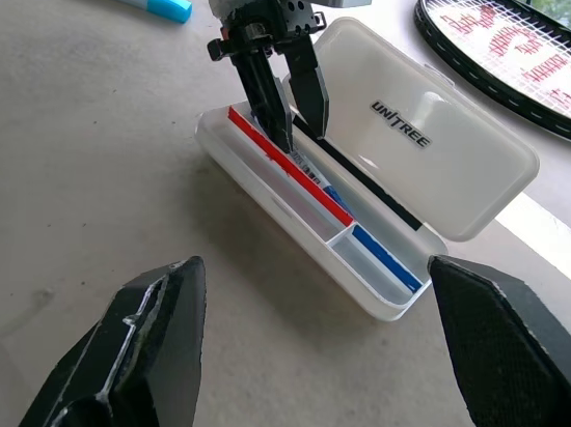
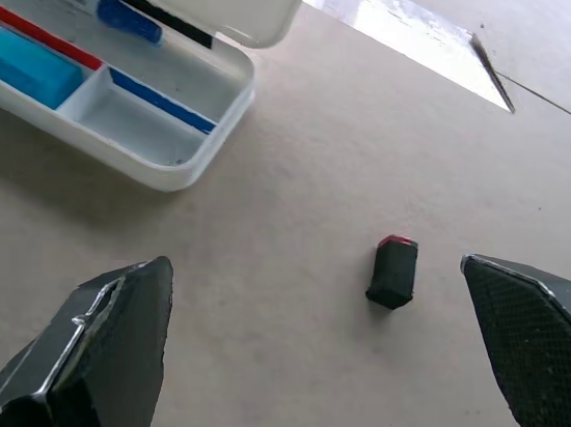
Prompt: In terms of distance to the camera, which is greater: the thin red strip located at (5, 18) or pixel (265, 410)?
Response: the thin red strip located at (5, 18)

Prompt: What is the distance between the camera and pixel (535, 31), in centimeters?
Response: 34.1 centimeters

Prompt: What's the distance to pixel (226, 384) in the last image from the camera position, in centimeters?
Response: 15.3 centimeters

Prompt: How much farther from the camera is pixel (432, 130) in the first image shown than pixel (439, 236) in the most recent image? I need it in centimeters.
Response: 7.0 centimeters

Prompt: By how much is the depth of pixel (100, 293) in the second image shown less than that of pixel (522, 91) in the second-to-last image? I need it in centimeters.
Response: 40.6 centimeters

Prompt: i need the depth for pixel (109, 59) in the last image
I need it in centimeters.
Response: 20.2 centimeters

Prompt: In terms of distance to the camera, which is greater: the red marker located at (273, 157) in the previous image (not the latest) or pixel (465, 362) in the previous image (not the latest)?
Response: the red marker located at (273, 157) in the previous image (not the latest)

